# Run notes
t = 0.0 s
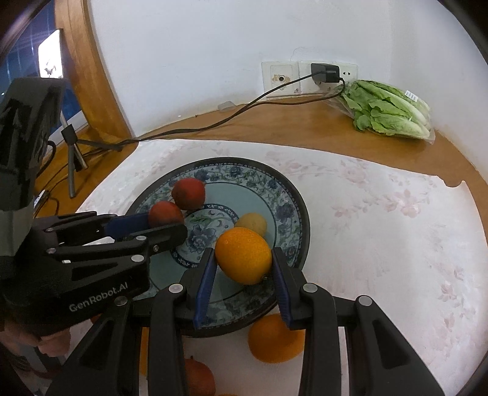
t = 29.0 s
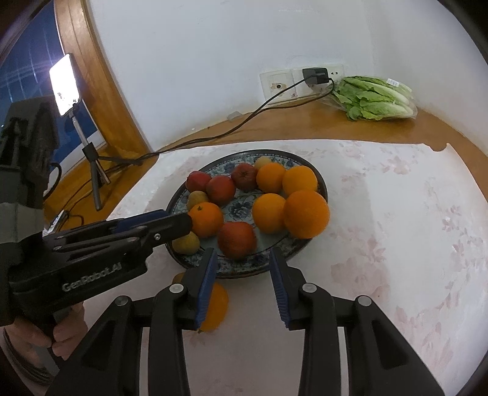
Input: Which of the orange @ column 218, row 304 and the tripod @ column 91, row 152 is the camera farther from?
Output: the tripod
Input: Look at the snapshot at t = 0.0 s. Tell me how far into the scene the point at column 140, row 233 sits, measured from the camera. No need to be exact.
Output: 4 inches
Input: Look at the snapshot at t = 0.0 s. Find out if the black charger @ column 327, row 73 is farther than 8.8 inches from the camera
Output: yes
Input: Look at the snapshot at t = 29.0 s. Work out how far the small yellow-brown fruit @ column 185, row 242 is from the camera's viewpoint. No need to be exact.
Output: 6 inches
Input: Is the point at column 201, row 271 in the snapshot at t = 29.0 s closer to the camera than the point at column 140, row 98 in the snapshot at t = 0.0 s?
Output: yes
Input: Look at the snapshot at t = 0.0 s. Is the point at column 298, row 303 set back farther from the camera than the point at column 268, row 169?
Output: no
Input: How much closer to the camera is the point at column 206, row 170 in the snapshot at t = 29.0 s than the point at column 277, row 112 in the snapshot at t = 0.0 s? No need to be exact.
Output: 3 inches
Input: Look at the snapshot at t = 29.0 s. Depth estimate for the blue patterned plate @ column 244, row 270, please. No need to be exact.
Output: 6 inches
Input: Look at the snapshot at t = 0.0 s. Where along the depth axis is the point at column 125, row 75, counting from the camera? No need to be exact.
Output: 11 inches
